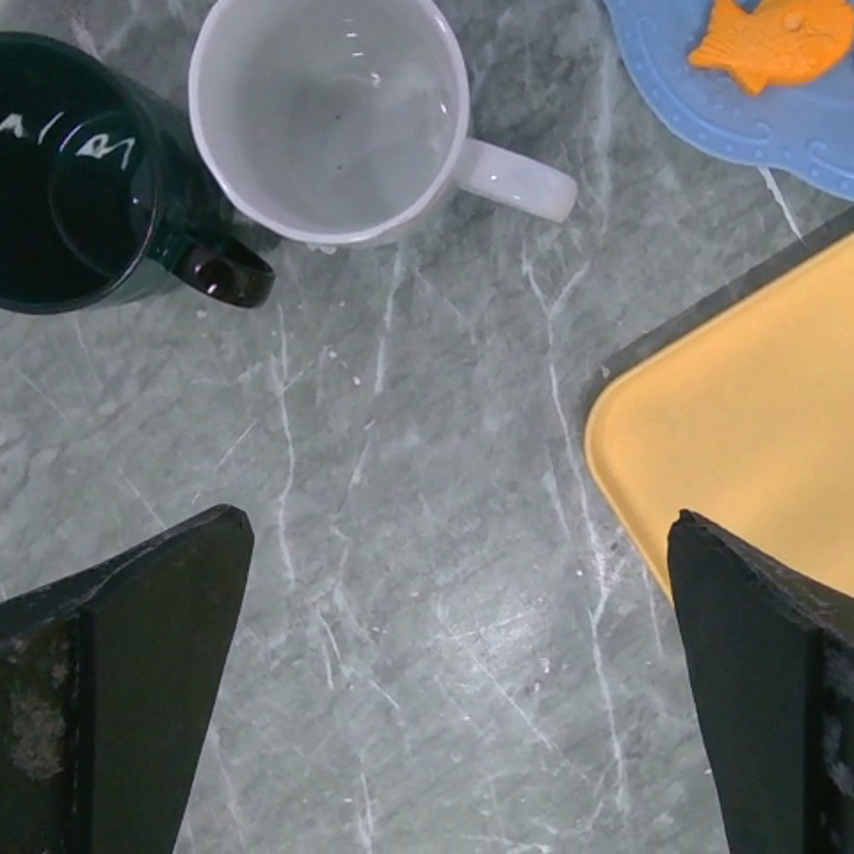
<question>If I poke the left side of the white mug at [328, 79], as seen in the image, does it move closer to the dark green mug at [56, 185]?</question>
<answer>no</answer>
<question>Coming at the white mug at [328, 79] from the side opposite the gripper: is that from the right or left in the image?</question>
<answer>left</answer>
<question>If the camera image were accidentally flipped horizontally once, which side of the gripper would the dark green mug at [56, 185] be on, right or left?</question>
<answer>right</answer>
